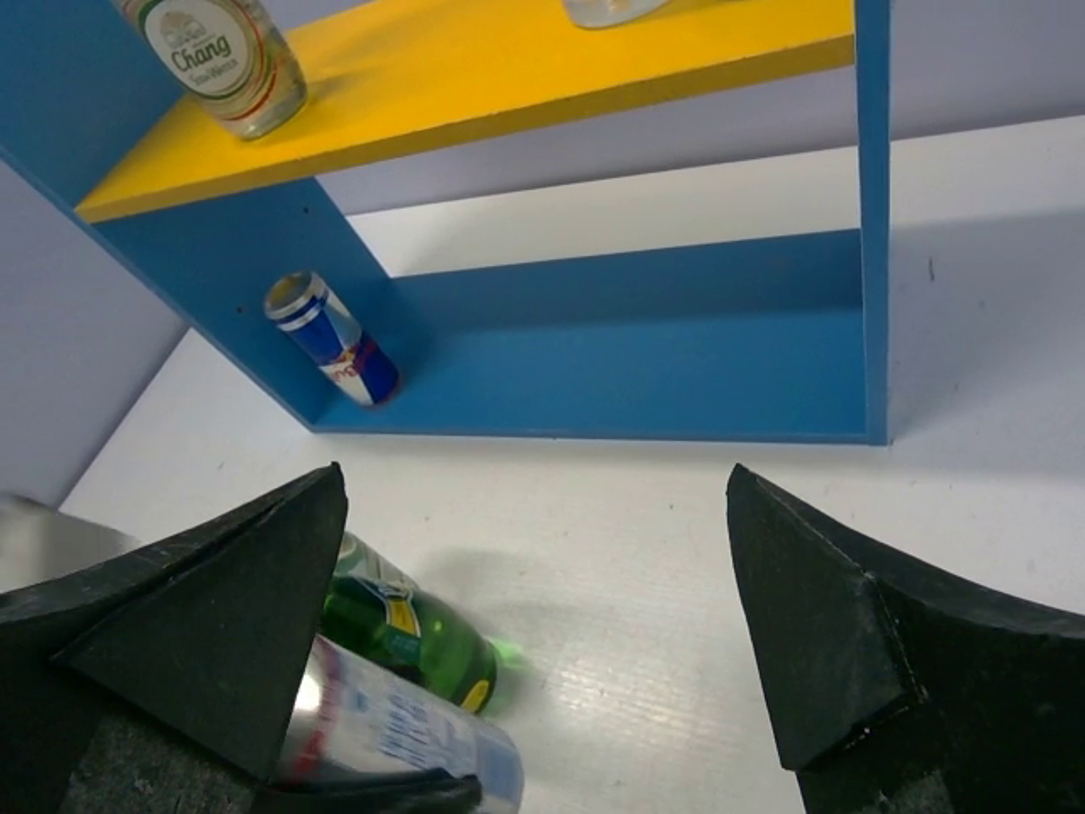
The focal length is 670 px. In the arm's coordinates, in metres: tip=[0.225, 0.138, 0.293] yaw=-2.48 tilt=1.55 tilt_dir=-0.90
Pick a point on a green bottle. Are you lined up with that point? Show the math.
Green bottle: at (397, 626)
Going straight down, the gripper lands at: (750, 744)
Gap right in the picture ≈ -0.158 m
Gap up in the picture ≈ 0.047 m
Picture right, in the arm's axes = (cos(yaw), sin(yaw)) = (cos(-2.48), sin(-2.48)) = (-0.789, -0.614)
Picture up, in the arm's axes = (-sin(yaw), cos(yaw)) = (0.614, -0.789)
Move = gap right * picture right + gap up * picture up = -0.158 * (-0.789, -0.614) + 0.047 * (0.614, -0.789) = (0.154, 0.060) m
Goal = tip + move = (0.225, 0.138) + (0.154, 0.060) = (0.379, 0.198) m
Length of the move = sqrt(0.154^2 + 0.060^2) = 0.165 m
Lined up (within 0.02 m)? 0.165 >= 0.02, so no
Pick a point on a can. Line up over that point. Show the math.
Can: at (302, 306)
Going straight down, the gripper lands at: (750, 744)
Gap right in the picture ≈ -0.274 m
Gap up in the picture ≈ 0.309 m
Picture right, in the arm's axes = (cos(yaw), sin(yaw)) = (cos(-2.48), sin(-2.48)) = (-0.789, -0.614)
Picture up, in the arm's axes = (-sin(yaw), cos(yaw)) = (0.614, -0.789)
Move = gap right * picture right + gap up * picture up = -0.274 * (-0.789, -0.614) + 0.309 * (0.614, -0.789) = (0.406, -0.076) m
Goal = tip + move = (0.225, 0.138) + (0.406, -0.076) = (0.631, 0.062) m
Length of the move = sqrt(0.406^2 + (-0.076)^2) = 0.413 m
Lined up already (within 0.02 m)? 0.413 >= 0.02, so no
